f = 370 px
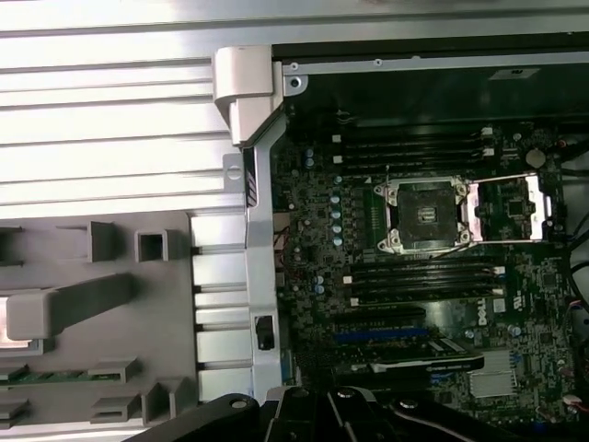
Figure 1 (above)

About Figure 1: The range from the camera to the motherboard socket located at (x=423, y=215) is 14.2 inches.
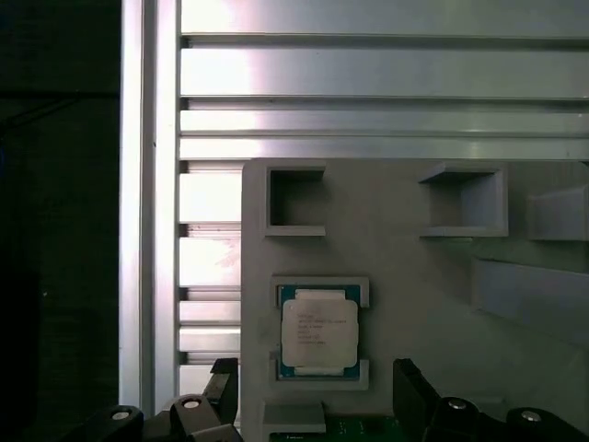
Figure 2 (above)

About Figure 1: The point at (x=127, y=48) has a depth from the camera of 15.2 inches.
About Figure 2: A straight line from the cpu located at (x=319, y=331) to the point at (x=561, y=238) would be 5.6 inches long.
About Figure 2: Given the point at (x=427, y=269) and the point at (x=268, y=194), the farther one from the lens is the point at (x=427, y=269).
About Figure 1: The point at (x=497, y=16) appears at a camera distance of 15.6 inches.
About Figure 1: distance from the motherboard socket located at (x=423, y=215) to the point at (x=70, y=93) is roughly 15.3 inches
